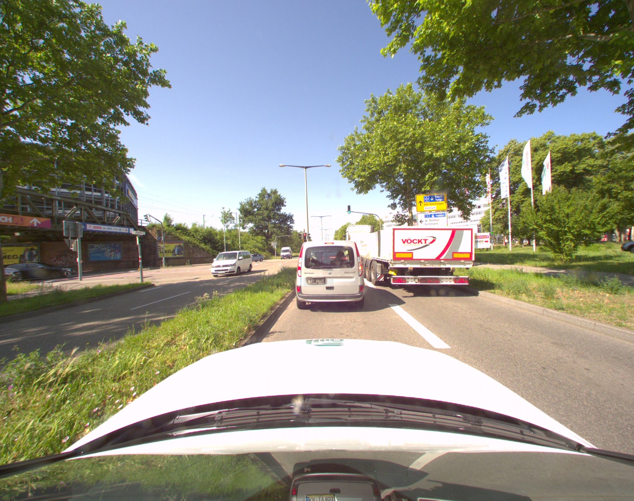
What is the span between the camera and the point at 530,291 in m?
6.92

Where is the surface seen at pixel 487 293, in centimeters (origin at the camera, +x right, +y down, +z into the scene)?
(507, 134, 724)

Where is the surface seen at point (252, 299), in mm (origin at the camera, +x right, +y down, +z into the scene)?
(-1751, 1274, 6039)

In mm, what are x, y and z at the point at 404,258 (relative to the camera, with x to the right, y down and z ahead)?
(2497, 283, 7161)

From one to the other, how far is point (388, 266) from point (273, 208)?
70.2m

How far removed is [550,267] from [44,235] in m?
50.3

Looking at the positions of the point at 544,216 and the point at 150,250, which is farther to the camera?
the point at 150,250

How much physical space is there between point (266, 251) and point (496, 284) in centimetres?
5980

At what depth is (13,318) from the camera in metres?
6.93

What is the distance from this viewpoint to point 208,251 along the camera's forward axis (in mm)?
42873

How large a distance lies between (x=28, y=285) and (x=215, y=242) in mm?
32657

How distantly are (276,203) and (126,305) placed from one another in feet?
230

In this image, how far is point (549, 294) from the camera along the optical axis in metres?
6.10

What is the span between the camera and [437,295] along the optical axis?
761 centimetres

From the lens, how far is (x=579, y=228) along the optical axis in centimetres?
1462

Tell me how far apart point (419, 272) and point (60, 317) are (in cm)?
1205

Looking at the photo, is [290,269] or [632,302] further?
[290,269]

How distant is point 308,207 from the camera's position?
24.7 m

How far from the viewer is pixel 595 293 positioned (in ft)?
21.6

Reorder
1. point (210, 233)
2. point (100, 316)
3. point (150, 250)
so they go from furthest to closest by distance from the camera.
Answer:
point (210, 233)
point (150, 250)
point (100, 316)

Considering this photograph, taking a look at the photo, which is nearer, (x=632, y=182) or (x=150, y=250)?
(x=632, y=182)

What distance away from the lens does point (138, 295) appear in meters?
10.7

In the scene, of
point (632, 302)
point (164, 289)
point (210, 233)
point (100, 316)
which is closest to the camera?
point (632, 302)
